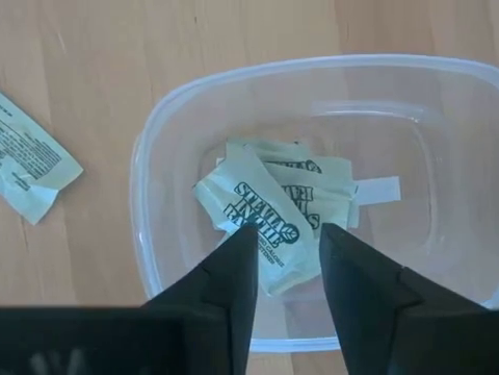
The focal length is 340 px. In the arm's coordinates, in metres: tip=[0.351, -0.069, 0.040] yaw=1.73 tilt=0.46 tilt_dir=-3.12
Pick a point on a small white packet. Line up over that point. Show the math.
Small white packet: at (242, 198)
Where the gripper would land: (280, 238)
Offset right in the image ~ -0.016 m
Offset up in the image ~ 0.017 m
Image right, in the arm's axes = (cos(yaw), sin(yaw)) = (cos(1.73), sin(1.73)) = (-0.159, 0.987)
Image up, in the arm's axes = (-sin(yaw), cos(yaw)) = (-0.987, -0.159)
Move = offset right * image right + offset up * image up = -0.016 * (-0.159, 0.987) + 0.017 * (-0.987, -0.159) = (-0.014, -0.018) m
Target = tip + move = (0.351, -0.069) + (-0.014, -0.018) = (0.337, -0.087) m
Length of the move = sqrt((-0.014)**2 + (-0.018)**2) = 0.023 m
Lined up already (within 0.02 m)? 0.023 >= 0.02, so no
